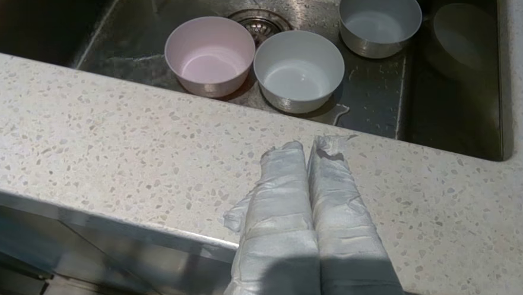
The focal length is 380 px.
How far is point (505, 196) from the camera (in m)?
0.245
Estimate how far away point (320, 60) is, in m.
0.557
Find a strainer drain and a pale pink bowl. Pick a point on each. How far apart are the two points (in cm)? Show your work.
Strainer drain: pixel (264, 23), depth ~ 60.5 cm
Pale pink bowl: pixel (209, 44), depth ~ 56.7 cm
Difference in the image plane ~ 9.4 cm
Depth difference = 60.5 - 56.7 = 3.8 cm
Total distance = sqrt(difference in the image plane**2 + depth difference**2) = sqrt(9.4**2 + 3.8**2) = 10.1 cm
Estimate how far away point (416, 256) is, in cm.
22.8
